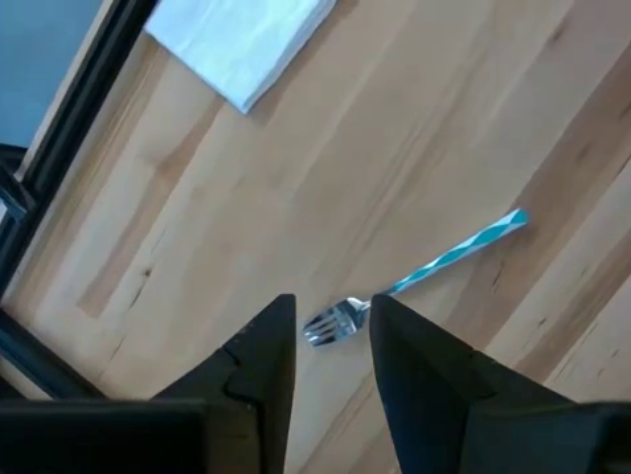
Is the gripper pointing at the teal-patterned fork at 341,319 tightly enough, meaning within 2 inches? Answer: nope
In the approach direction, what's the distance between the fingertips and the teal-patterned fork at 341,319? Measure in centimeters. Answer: The teal-patterned fork at 341,319: 18.6 centimeters.
